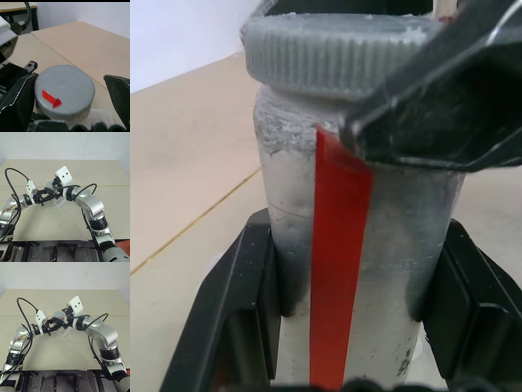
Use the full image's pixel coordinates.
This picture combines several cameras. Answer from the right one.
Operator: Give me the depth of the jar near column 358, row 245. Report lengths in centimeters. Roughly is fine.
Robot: 6 centimeters
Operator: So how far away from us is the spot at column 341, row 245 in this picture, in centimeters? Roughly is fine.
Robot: 6 centimeters
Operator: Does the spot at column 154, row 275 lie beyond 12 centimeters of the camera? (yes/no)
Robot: yes
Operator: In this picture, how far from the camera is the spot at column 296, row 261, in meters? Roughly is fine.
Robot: 0.07 meters
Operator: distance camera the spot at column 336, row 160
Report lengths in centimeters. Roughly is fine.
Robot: 5 centimeters
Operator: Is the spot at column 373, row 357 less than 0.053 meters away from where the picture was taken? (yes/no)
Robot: no
